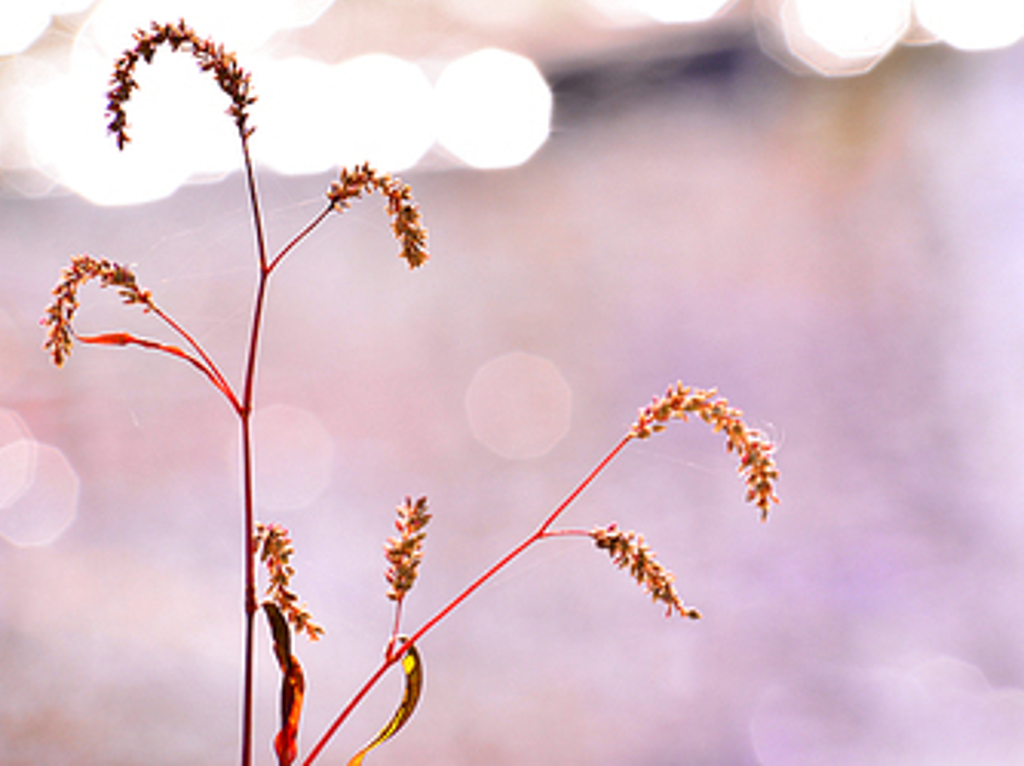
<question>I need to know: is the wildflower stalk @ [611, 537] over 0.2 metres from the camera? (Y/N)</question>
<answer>Y</answer>
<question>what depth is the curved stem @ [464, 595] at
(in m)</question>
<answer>0.249</answer>
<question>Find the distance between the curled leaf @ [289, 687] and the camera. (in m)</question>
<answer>0.246</answer>
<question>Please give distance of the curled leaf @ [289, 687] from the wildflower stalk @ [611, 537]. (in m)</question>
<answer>0.060</answer>
